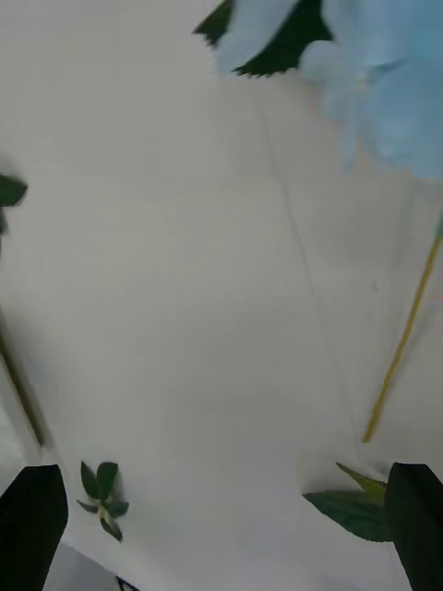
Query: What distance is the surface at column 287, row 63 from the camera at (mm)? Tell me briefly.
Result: 183 millimeters.
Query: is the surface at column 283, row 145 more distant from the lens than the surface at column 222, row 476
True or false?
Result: False
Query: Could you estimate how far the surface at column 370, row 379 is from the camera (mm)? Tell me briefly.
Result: Approximately 212 millimeters.
